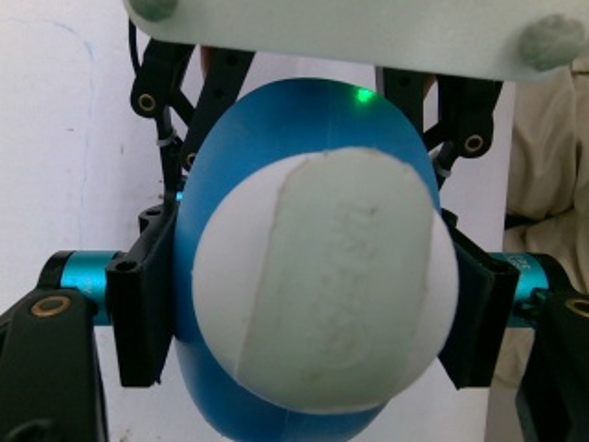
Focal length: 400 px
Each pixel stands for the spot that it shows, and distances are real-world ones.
distance from pixel x=310, y=319 to pixel x=547, y=30 is roughly 59 millimetres
The scene depth at the white cap at x=328, y=284 is 61 millimetres.
In camera coordinates, pixel x=466, y=109 has a depth of 131 millimetres.
By my estimate, pixel x=194, y=358 is 86 millimetres from the camera.
Comparing how far pixel x=310, y=319 and pixel x=122, y=398 are from the camera, the farther is pixel x=122, y=398.
